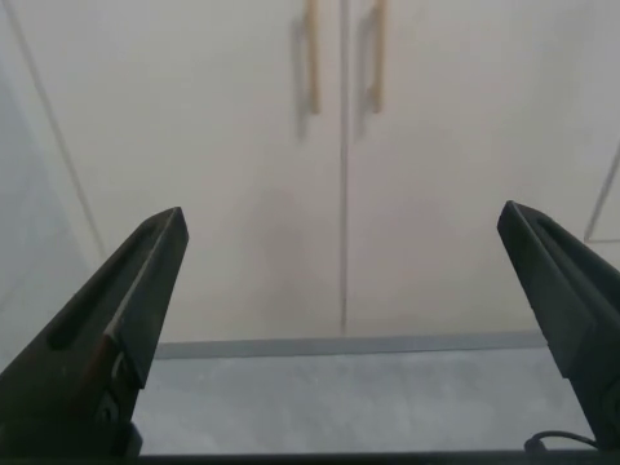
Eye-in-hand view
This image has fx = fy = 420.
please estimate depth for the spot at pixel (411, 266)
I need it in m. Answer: Roughly 0.715 m from the viewpoint.
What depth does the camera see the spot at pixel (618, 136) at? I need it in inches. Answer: 23.2 in from the camera.
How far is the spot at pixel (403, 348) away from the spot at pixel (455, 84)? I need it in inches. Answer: Roughly 21.1 in in a straight line.
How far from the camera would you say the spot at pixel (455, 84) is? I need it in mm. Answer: 549 mm or so.
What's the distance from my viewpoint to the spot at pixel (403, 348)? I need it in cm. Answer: Approximately 86.7 cm.
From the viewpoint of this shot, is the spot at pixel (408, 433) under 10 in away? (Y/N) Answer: N
